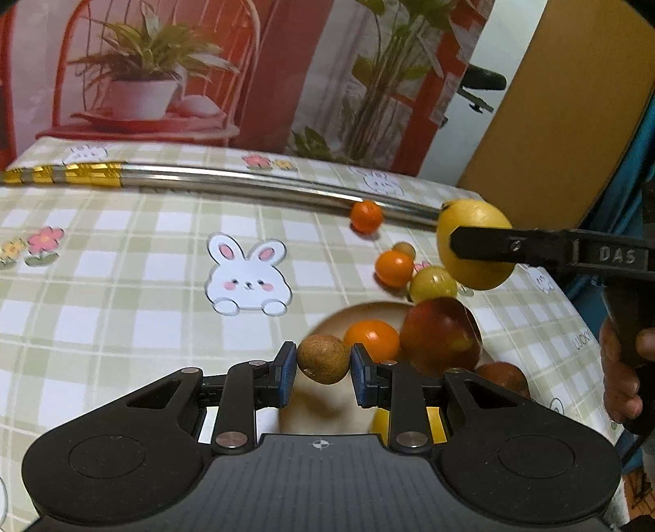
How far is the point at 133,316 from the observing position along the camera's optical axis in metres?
0.179

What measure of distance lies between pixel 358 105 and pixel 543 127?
0.402 meters

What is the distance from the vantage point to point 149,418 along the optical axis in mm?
62

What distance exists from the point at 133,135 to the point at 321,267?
1.593 ft

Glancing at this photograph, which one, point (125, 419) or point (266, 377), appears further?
point (266, 377)

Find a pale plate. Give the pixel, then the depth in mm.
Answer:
[369,313], 218 mm

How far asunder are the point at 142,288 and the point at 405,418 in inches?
7.85

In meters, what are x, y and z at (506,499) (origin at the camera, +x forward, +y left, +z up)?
(0.036, -0.033, -0.040)

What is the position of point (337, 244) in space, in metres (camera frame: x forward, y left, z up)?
(0.301, -0.016, 0.032)

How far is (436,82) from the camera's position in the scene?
0.568 meters

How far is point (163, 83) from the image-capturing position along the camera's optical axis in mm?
413

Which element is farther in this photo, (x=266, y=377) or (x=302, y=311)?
(x=302, y=311)

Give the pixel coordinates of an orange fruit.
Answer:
[371, 339]

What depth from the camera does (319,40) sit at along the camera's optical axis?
44.5 centimetres

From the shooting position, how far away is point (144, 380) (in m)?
0.153

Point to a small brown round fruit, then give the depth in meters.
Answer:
(324, 358), 0.132 meters

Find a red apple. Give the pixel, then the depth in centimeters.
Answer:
(440, 336), 17.2 centimeters

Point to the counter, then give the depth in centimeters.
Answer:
(123,295), 18.6 centimeters

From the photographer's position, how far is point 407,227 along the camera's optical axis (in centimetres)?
36.8

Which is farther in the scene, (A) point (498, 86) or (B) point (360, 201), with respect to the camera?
(A) point (498, 86)

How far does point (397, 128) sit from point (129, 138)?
1.902 feet

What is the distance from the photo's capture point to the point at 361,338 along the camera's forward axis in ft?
0.625
